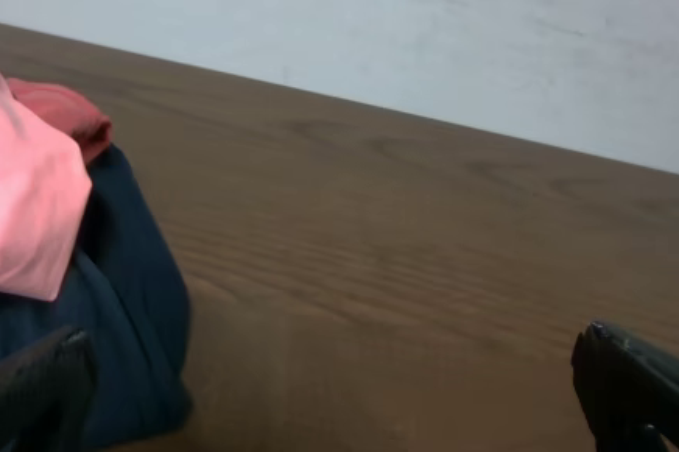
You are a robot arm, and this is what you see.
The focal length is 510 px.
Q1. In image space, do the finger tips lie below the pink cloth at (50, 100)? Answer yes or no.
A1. Yes.

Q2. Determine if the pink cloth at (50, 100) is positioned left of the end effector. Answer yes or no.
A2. yes

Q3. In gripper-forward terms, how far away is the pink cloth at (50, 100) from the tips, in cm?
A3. Still 19.9cm.

